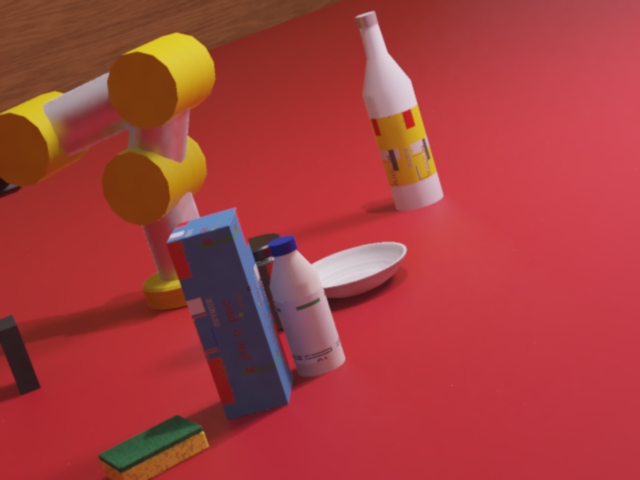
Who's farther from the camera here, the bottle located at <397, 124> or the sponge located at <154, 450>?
The bottle.
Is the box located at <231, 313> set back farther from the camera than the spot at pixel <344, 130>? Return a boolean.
False
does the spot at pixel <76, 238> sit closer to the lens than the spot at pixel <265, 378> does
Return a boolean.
False
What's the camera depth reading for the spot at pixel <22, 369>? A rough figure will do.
165 centimetres.
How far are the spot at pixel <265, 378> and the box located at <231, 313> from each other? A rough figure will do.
8 centimetres.
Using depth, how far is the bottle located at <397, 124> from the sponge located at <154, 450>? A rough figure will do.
81 centimetres.
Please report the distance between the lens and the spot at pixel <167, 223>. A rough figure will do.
182 centimetres.
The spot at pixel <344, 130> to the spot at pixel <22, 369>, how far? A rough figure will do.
126 centimetres.
